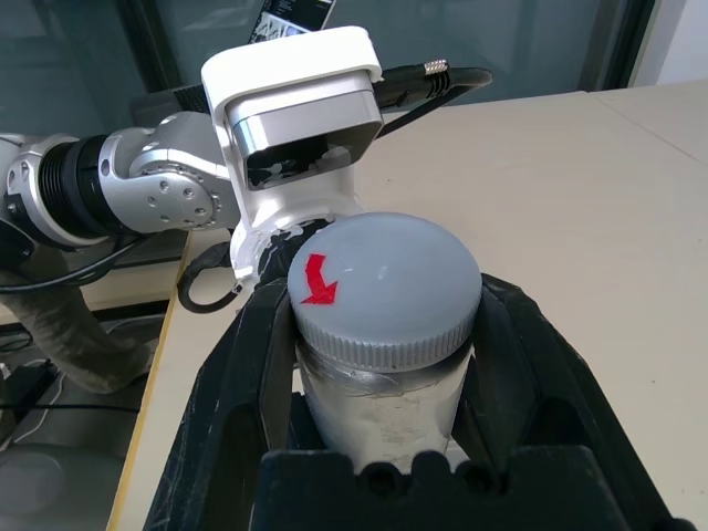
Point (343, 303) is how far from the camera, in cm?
11 cm

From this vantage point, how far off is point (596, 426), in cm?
7 cm

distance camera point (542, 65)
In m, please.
1.26 m

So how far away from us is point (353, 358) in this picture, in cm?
10 cm

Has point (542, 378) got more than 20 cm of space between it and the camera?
no

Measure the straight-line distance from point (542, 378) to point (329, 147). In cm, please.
10 cm

